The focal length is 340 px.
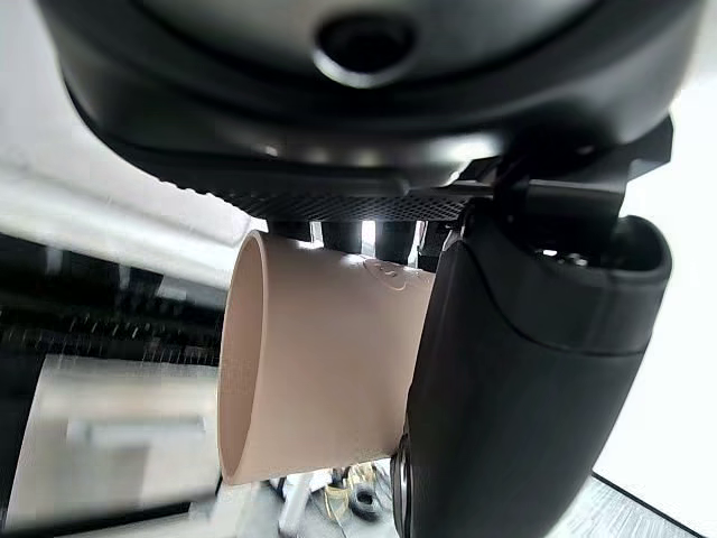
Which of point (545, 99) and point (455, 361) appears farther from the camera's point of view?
point (455, 361)

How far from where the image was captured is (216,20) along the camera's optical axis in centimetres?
4.1

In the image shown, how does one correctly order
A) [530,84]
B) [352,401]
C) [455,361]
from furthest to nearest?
[352,401] → [455,361] → [530,84]

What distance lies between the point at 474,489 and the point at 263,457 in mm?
51

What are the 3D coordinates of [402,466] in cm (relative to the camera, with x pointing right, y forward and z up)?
(0.7, 8.9, -4.8)

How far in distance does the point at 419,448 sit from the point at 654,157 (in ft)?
0.235

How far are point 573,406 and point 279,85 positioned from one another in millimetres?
70

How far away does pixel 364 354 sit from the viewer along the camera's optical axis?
9.7cm

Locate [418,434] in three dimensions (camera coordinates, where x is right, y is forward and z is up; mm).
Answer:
(10, 79, -35)

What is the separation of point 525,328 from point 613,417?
2.7 cm

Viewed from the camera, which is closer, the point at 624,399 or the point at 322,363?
the point at 624,399

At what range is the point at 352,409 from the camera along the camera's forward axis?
93 millimetres

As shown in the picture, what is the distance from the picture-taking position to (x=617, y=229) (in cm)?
5.8

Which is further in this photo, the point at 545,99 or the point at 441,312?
the point at 441,312

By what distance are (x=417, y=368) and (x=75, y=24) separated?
0.081 meters

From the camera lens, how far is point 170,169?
6.2cm

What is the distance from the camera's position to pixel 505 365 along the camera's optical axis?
6.1 centimetres

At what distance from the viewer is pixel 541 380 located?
2.32 inches

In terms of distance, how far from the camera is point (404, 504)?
8.5 cm

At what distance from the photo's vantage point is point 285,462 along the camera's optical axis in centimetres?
8.8

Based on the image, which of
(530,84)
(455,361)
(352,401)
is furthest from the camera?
(352,401)

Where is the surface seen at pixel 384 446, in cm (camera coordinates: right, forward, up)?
(0.3, 9.7, -4.6)
